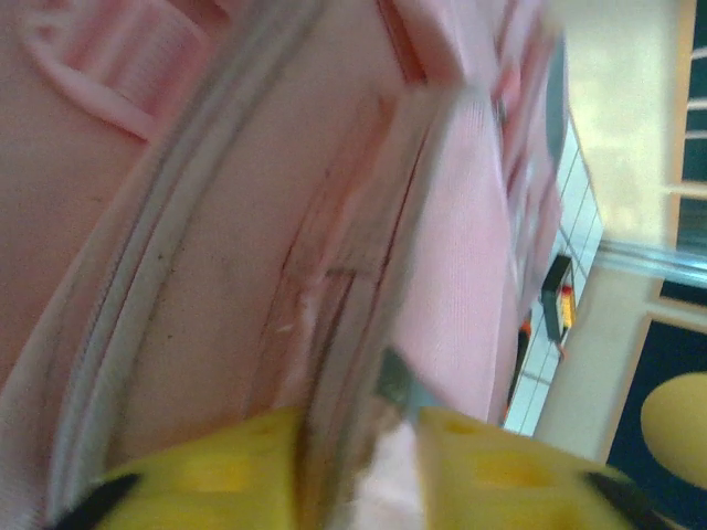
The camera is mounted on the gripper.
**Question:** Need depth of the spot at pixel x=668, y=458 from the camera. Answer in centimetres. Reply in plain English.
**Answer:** The camera is separated from the spot at pixel x=668, y=458 by 70.2 cm.

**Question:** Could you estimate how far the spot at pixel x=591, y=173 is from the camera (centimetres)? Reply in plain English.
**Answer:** The spot at pixel x=591, y=173 sits 62.4 cm from the camera.

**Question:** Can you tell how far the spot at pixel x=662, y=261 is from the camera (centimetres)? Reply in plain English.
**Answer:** The spot at pixel x=662, y=261 is at a depth of 77.7 cm.

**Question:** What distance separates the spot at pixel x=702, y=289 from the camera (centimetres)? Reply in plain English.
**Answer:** The spot at pixel x=702, y=289 is at a depth of 74.9 cm.

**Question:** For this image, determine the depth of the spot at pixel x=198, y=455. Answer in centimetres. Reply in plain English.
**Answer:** In this image, the depth of the spot at pixel x=198, y=455 is roughly 7.0 cm.

